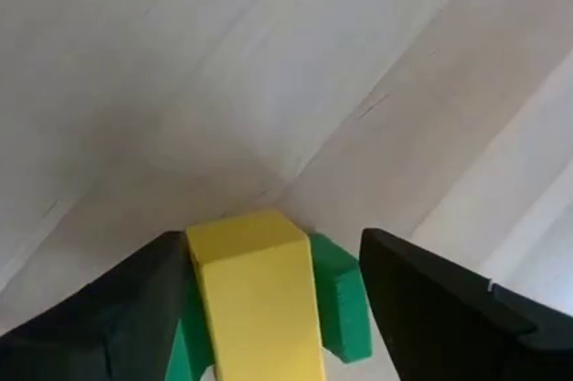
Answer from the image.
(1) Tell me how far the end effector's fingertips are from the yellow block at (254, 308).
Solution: 1.5 cm
